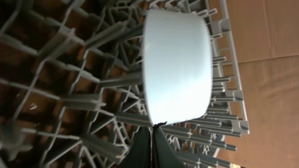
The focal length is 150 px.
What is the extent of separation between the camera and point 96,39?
182 millimetres

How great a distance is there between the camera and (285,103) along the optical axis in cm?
38.9

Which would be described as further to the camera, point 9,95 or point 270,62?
point 270,62

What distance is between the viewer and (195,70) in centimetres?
12.8

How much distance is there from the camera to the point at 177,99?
128 mm

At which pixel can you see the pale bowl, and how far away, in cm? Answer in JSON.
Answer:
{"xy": [175, 65], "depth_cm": 12.3}

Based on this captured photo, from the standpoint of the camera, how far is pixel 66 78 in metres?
0.188

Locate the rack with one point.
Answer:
(70, 93)

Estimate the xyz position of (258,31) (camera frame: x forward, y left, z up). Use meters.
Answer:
(0.361, -0.267, 0.124)

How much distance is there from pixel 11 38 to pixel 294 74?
520 mm

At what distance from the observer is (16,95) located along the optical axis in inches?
5.98

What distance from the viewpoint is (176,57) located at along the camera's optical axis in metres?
0.123

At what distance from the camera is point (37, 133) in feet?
0.497

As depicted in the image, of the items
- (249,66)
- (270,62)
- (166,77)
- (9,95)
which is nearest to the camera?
(166,77)

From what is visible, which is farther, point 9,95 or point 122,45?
point 122,45

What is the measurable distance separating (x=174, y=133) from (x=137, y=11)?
215mm

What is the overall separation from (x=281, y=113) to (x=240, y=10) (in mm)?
296

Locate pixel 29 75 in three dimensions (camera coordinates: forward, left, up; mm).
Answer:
(161, 128, 8)

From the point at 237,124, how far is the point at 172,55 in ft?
1.402
